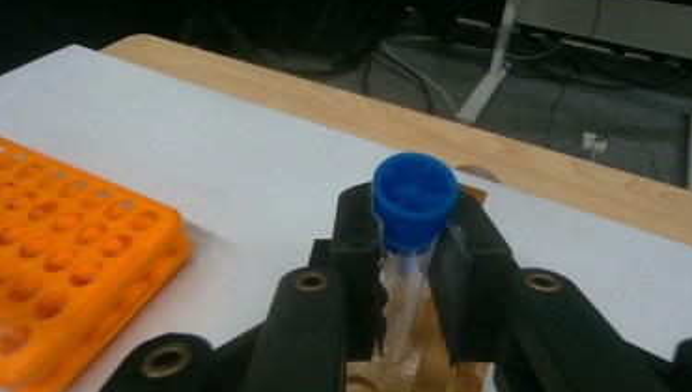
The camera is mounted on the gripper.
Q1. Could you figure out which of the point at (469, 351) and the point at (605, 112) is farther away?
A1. The point at (605, 112).

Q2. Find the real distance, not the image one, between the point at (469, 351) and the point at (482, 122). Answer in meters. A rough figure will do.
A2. 1.49 m.

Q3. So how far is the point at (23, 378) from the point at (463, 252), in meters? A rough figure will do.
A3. 0.24 m.

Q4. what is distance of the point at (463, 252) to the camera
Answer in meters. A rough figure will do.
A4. 0.07 m.

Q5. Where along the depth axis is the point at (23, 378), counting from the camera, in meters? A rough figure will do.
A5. 0.21 m.

